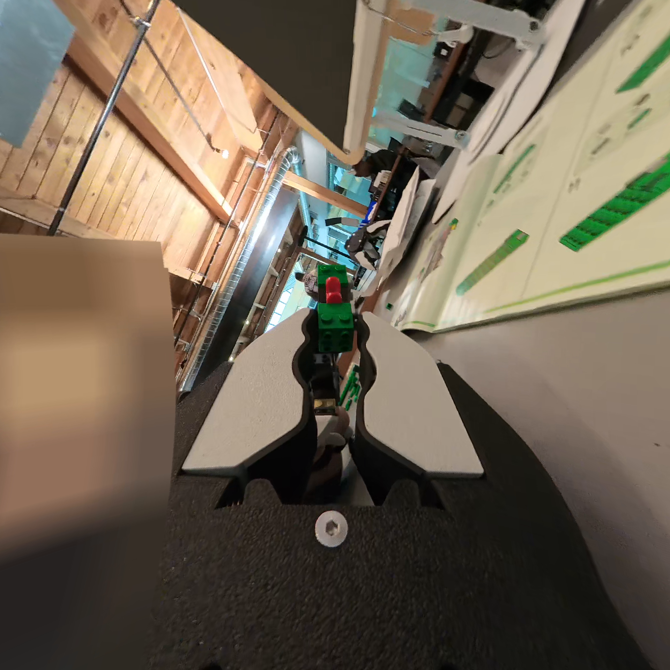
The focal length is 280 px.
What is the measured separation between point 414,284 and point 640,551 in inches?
13.54

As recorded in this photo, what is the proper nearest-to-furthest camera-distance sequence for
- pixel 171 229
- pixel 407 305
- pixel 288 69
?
pixel 407 305 < pixel 288 69 < pixel 171 229

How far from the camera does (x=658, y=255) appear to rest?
0.269ft

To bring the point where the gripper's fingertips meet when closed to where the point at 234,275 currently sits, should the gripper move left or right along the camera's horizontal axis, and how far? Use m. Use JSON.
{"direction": "left", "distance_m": 1.771}

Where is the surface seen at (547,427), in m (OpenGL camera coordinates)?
(0.073, -0.032, -0.097)

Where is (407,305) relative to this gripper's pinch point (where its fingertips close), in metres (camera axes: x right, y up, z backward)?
(0.094, 0.029, -0.222)

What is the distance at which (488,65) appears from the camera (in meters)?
1.849

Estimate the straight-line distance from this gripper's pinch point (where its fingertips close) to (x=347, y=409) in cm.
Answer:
31.3

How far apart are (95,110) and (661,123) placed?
381.4 cm

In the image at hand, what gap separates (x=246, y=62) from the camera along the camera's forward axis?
448mm

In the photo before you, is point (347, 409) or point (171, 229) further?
point (171, 229)

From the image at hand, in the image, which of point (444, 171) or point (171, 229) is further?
point (171, 229)

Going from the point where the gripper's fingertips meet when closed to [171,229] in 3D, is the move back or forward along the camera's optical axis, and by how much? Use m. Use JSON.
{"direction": "forward", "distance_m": 3.937}

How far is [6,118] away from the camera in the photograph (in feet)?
4.372

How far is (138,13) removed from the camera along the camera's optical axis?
250.0 cm

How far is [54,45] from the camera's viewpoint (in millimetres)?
1391

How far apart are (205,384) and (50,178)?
3.569 metres

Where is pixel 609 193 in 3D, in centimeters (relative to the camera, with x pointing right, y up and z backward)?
(10.8, 5.6, -11.1)

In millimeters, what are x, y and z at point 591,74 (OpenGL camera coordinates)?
(149, 151, -163)

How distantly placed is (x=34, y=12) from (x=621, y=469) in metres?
2.416

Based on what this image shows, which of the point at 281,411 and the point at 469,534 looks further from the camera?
the point at 281,411

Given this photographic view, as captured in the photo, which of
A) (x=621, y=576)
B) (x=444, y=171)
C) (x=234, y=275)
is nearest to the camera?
(x=621, y=576)

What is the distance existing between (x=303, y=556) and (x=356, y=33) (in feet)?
1.249

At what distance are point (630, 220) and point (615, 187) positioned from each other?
0.077ft

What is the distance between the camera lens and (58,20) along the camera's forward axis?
137.3cm

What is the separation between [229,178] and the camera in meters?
4.908

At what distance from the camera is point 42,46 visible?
1351mm
